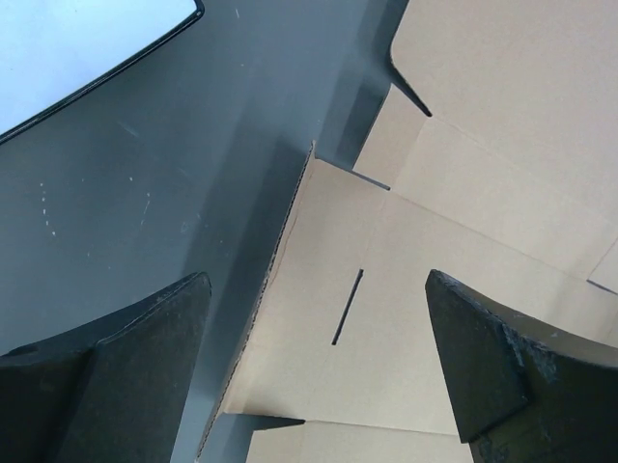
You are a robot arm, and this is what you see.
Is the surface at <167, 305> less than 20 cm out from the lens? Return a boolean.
True

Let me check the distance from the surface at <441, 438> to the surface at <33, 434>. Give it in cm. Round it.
36 cm

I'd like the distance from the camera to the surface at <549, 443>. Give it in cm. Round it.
7 cm

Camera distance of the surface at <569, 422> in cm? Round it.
6 cm

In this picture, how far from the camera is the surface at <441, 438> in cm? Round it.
34 cm

